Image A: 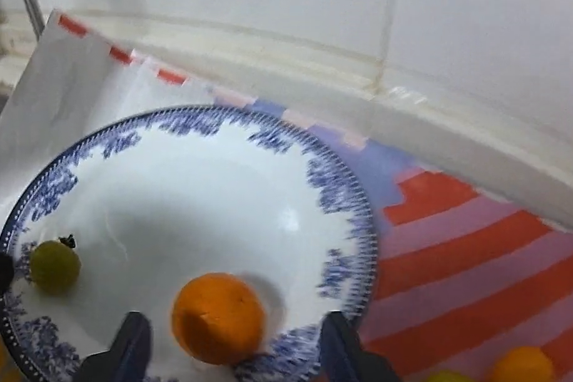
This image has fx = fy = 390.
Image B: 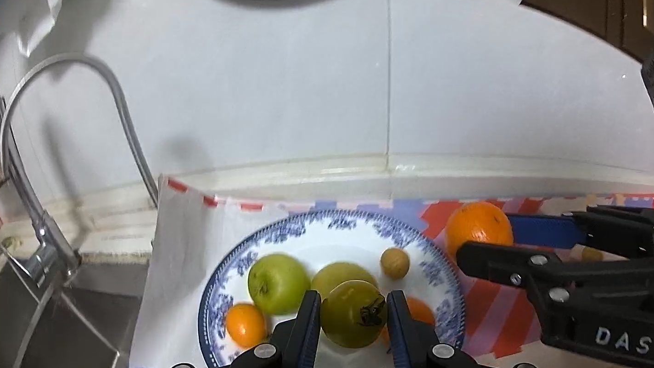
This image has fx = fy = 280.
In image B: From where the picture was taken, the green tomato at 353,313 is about 11cm away.
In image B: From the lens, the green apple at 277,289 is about 20cm away.
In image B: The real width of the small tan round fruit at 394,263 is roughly 3cm.
